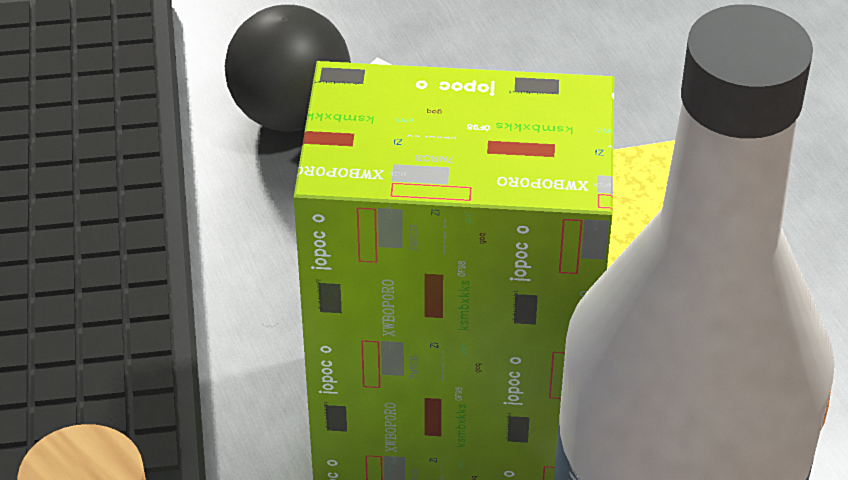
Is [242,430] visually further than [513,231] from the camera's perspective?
Yes

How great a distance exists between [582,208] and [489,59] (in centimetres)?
29.8

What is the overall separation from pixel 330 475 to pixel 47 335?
13.1 centimetres

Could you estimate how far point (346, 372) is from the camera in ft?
2.269

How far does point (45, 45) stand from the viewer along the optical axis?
0.892m

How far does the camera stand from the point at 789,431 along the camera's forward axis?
0.525 meters

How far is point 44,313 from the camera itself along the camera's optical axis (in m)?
0.780

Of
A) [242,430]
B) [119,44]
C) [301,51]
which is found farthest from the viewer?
[119,44]

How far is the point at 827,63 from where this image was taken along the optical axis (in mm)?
909

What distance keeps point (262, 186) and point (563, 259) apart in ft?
0.807

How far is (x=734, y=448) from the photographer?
52.1cm

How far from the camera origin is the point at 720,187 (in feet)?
1.571

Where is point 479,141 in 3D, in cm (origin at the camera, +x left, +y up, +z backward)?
(-1.9, 3.3, -64.4)

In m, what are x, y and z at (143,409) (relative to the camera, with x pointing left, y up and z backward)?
(0.109, -0.066, -0.746)

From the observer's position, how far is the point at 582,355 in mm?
537

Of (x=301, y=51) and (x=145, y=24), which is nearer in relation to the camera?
(x=301, y=51)

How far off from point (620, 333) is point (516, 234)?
0.116 meters

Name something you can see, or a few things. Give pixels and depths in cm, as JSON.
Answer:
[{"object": "ball", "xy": [280, 63], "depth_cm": 83.6}]
